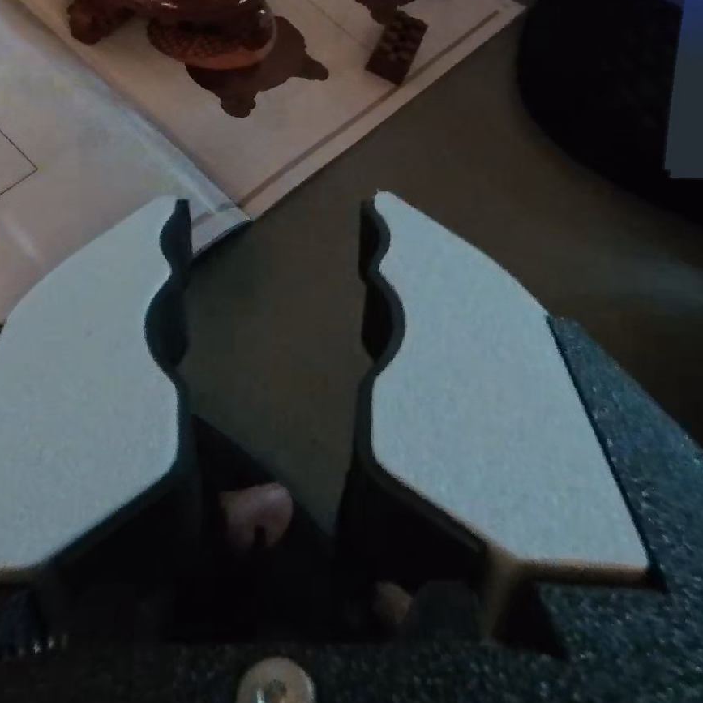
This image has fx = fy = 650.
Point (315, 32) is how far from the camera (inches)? 9.8 inches
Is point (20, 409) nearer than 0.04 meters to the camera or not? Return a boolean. false
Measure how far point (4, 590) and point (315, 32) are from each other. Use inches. 9.5 inches
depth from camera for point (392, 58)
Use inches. 9.6 inches
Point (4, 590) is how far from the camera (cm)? 6.3 centimeters
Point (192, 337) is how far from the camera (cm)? 18.3 centimeters
